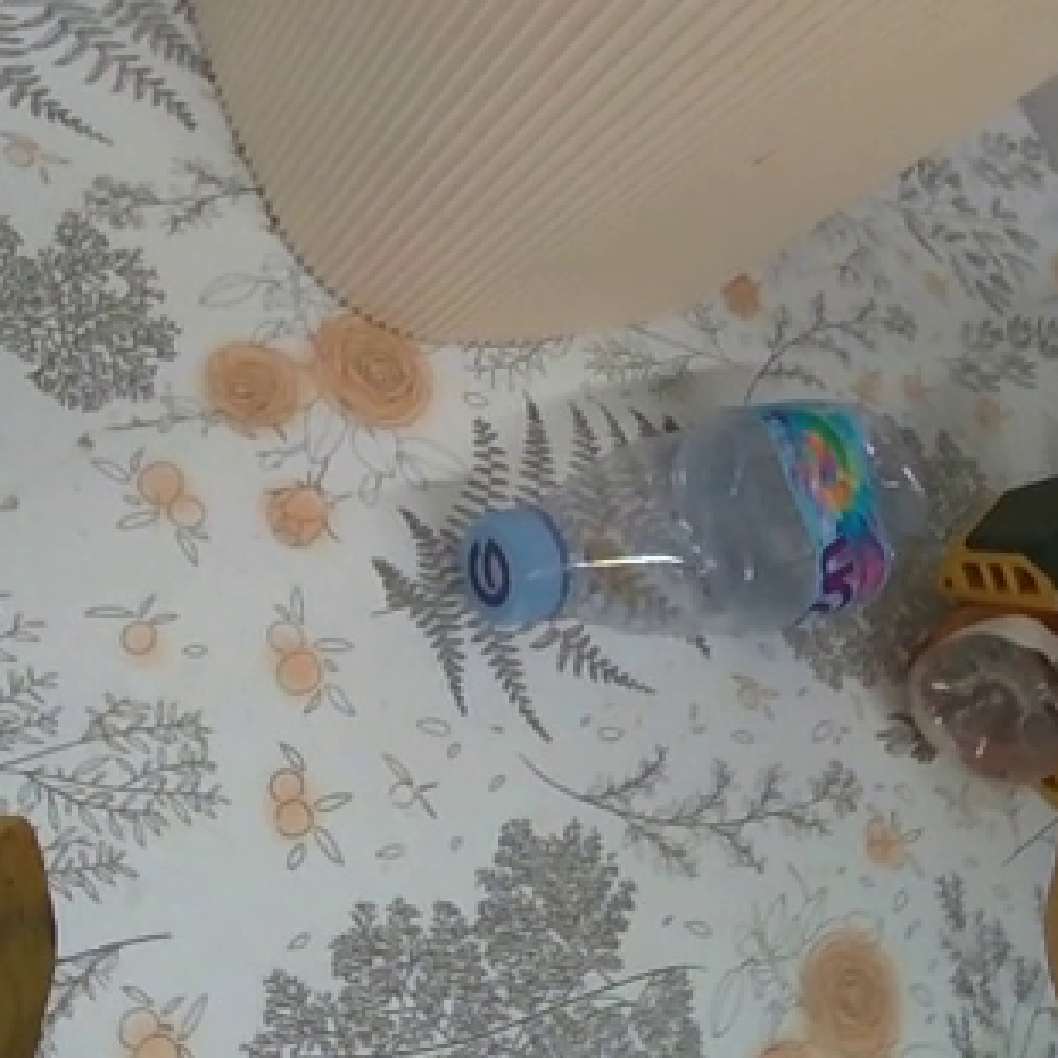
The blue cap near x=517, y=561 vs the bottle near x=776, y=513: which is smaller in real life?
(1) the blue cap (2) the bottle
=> 1
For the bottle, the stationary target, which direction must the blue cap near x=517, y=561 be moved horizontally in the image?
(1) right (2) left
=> 1
